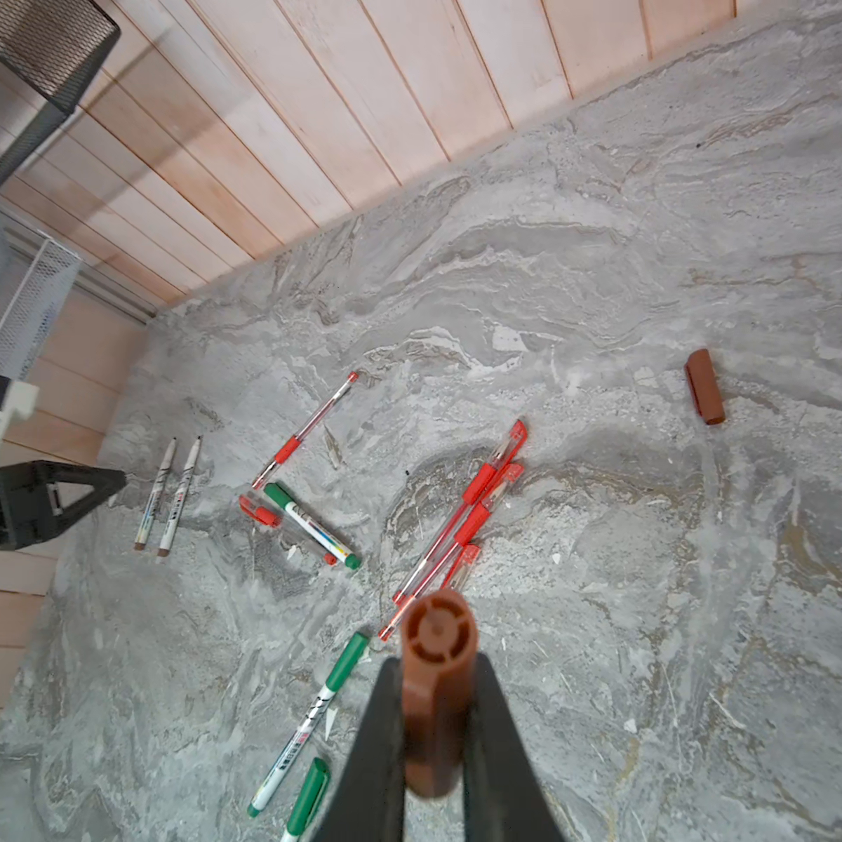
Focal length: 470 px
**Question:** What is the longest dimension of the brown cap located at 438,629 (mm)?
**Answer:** 35 mm

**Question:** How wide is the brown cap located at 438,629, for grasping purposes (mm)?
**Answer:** 11 mm

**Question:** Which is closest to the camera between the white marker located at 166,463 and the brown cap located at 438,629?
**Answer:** The brown cap

